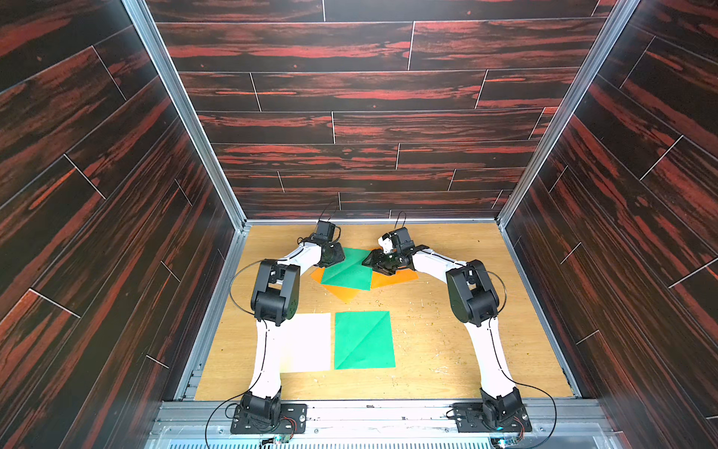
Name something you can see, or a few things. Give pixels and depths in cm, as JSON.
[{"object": "aluminium front frame rail", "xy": [177, 424], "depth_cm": 74.2}, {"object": "aluminium left base rail", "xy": [187, 390], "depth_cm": 82.3}]
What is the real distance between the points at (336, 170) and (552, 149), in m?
0.767
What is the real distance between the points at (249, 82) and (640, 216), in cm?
108.0
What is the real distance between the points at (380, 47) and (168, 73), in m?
0.598
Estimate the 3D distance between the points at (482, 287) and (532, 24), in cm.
69.2
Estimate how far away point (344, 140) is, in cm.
95.1
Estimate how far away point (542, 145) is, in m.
0.956
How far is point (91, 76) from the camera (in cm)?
58.3
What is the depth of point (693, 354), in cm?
55.3
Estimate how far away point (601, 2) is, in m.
0.679
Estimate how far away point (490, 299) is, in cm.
63.3
